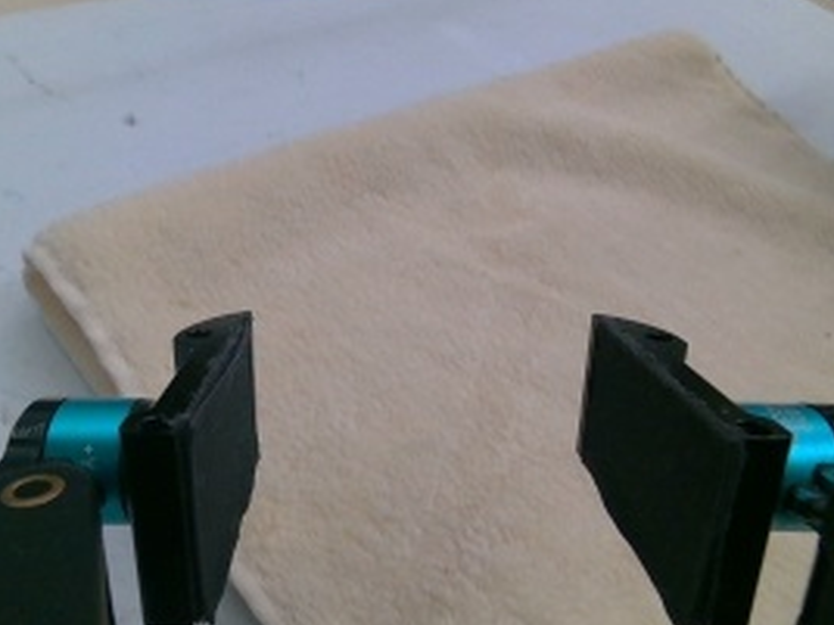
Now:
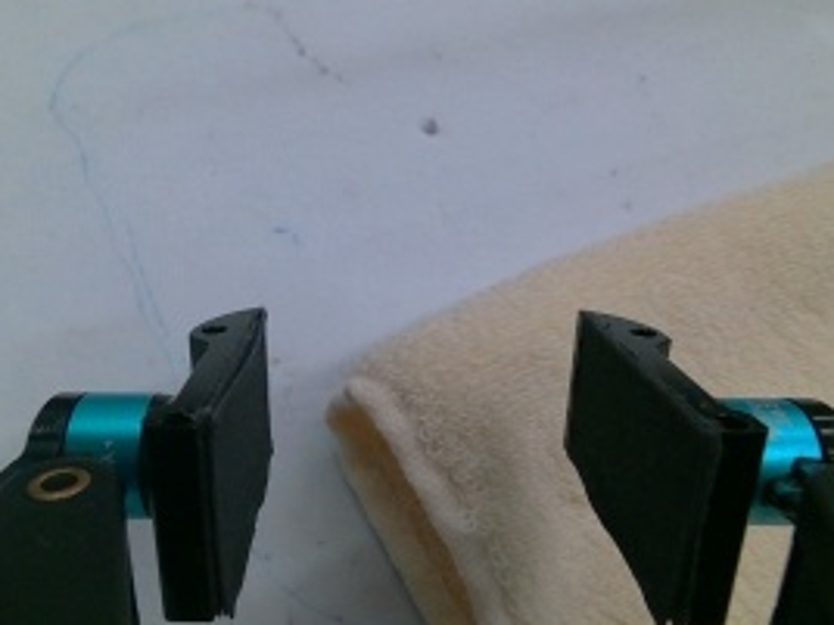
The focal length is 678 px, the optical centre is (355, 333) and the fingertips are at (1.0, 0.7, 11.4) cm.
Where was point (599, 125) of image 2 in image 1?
[262, 107]
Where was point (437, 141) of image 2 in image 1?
[135, 129]
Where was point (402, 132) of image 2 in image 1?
[108, 125]
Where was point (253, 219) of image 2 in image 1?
out of view
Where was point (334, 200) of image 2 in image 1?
[52, 171]
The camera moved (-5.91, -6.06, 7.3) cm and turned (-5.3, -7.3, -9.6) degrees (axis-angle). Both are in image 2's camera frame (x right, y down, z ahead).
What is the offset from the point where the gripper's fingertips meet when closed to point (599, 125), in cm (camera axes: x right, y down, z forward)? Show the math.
In image 1: (262, 107)
Lens distortion: small
Without the rotation = (262, 107) rotated by (5.3, 7.3, 9.6) degrees = (392, 31)
Parallax in x = 392 - 599 = -207 px
Pixels from centre = 392 - 355 = 37 px
Depth = (focal length · move right - pixels from centre · move ahead) / parallax = (678 · (-5.91) - 37 · 7.3) / (-207) = (-4006.98 - 270.1) / (-207) = -4277.08 / (-207) = 20.7 cm
Right of the camera = (x - centre x) · depth / focal length = (599 - 355) · 20.7 / 678 = 7.4 cm
Down from the camera = (y - centre y) · depth / focal length = (125 - 333) · 20.7 / 678 = -6.4 cm
Offset = (right, down, depth) - fingertips = (7.4, -6.4, 20.7) - (1.0, 0.7, 11.4) = (6.4, -7.1, 9.3) cm
Between the fingers? no
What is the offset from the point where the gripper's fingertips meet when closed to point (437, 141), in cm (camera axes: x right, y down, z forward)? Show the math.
In image 1: (135, 129)
Lens distortion: small
Without the rotation = (135, 129) rotated by (5.3, 7.3, 9.6) degrees = (263, 39)
Parallax in x = 263 - 437 = -174 px
Pixels from centre = 263 - 355 = -92 px
Depth = (focal length · move right - pixels from centre · move ahead) / parallax = (678 · (-5.91) - (-92) · 7.3) / (-174) = (-4006.98 - (-671.6)) / (-174) = -3335.38 / (-174) = 19.2 cm
Right of the camera = (x - centre x) · depth / focal length = (437 - 355) · 19.2 / 678 = 2.3 cm
Down from the camera = (y - centre y) · depth / focal length = (141 - 333) · 19.2 / 678 = -5.4 cm
Offset = (right, down, depth) - fingertips = (2.3, -5.4, 19.2) - (1.0, 0.7, 11.4) = (1.3, -6.1, 7.8) cm
Between the fingers? no
